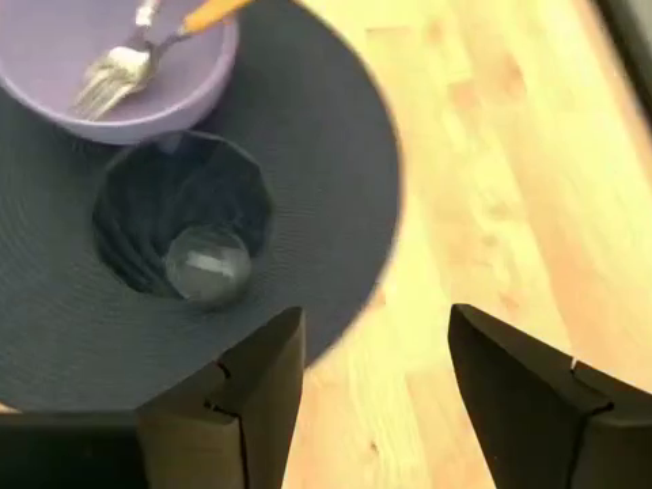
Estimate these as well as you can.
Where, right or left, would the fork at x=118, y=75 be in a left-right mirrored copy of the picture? Right.
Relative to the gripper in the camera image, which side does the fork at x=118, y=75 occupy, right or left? Left.
